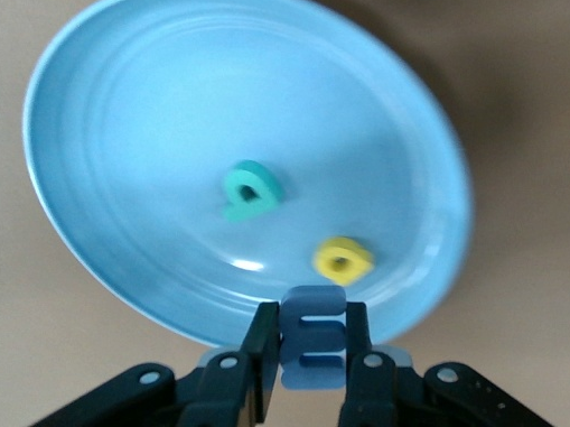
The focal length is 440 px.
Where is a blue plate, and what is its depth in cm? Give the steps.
Position in the image: (145, 112)
Edge pixels: (26, 166), (463, 157)
Span in the image = sqrt((463 - 26)^2 + (166 - 157)^2) = 437 px
Physical span ≈ 18.7 cm
Depth = focal length * physical span / span in the image = 440 * 18.7 / 437 = 18.8 cm
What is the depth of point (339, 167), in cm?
19.2
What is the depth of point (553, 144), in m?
0.18
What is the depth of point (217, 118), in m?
0.19
